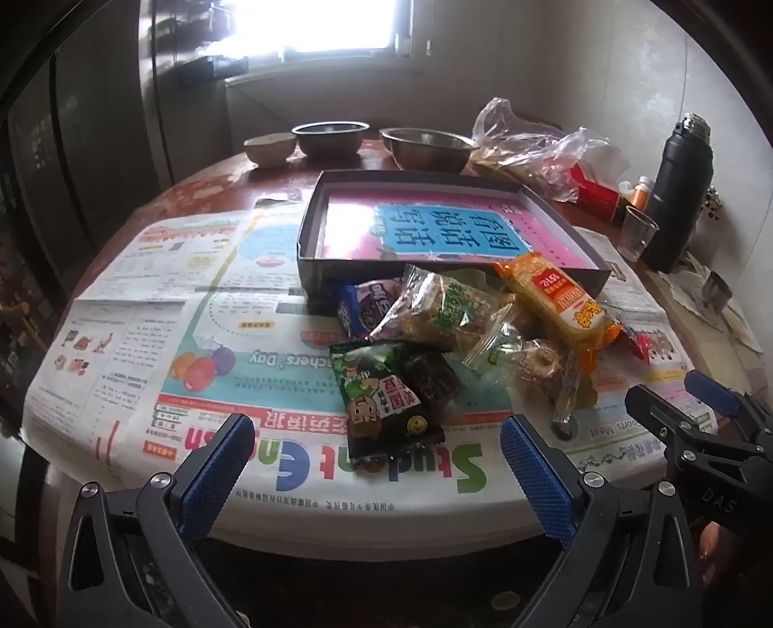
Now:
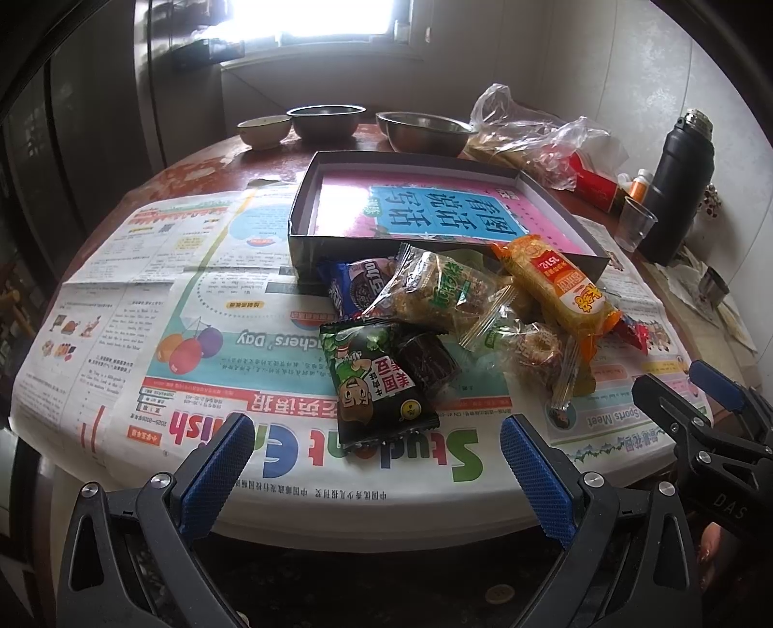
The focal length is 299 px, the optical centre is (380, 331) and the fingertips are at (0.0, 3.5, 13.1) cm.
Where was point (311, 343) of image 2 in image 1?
[321, 362]
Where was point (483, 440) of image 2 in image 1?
[487, 453]
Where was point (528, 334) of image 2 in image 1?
[529, 350]
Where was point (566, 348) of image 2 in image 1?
[567, 362]
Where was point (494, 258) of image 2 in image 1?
[496, 277]
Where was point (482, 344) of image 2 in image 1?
[485, 361]
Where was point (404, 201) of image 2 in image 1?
[409, 220]
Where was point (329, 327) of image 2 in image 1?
[338, 348]
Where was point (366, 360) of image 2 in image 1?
[374, 379]
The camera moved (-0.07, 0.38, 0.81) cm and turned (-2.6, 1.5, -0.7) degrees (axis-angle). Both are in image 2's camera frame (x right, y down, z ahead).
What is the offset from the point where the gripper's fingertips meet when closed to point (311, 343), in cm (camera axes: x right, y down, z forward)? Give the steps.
In image 1: (321, 362)
Lens distortion: small
Without the rotation = (321, 362) rotated by (2.6, -1.5, 0.7) degrees = (313, 348)
Shift in y = 348 - 343 = 5 px, too small to triangulate
Depth ≈ 19.0 cm
Right of the camera = (x - centre x) × depth / focal length = (311 - 380) × 19.0 / 299 = -4.4 cm
Down from the camera = (y - centre y) × depth / focal length = (343 - 331) × 19.0 / 299 = 0.8 cm
From the fingertips = (right, down, depth) - fingertips = (-4.4, 0.8, 19.0) - (0.0, 3.5, 13.1) = (-4.4, -2.7, 5.9) cm
Between the fingers? no
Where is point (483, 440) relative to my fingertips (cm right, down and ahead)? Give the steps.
In image 1: (487, 453)
Lens distortion: too large to triangulate
Depth ≈ 15.4 cm
Right of the camera ≈ 5.9 cm
Down from the camera ≈ 6.2 cm
From the fingertips = (right, down, depth) - fingertips = (5.9, 6.2, 15.4) - (0.0, 3.5, 13.1) = (5.9, 2.7, 2.3) cm
Between the fingers? no
